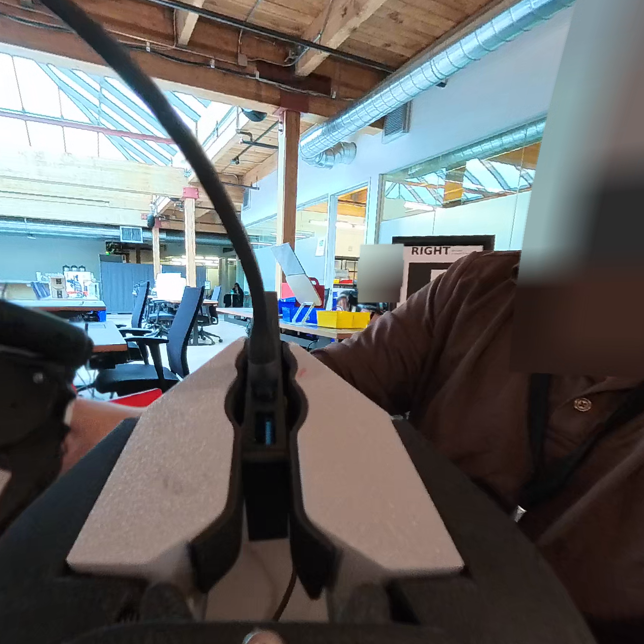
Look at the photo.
Tell me if point (475, 603) is nearer to the camera than 2 cm.
No.
If you measured from the camera, would point (454, 223) or point (131, 464) be closer?
Point (131, 464).
Let me know whether point (35, 9) is farther from the camera than 800 cm.
No.
Looking at this photo, what's the depth of point (278, 452)?
Approximately 8.7 cm.
If I'm looking through this camera, how far away is point (641, 539)?
Approximately 29.0 cm.
how far away is point (640, 430) from the camera in this shot
Approximately 32.2 cm.
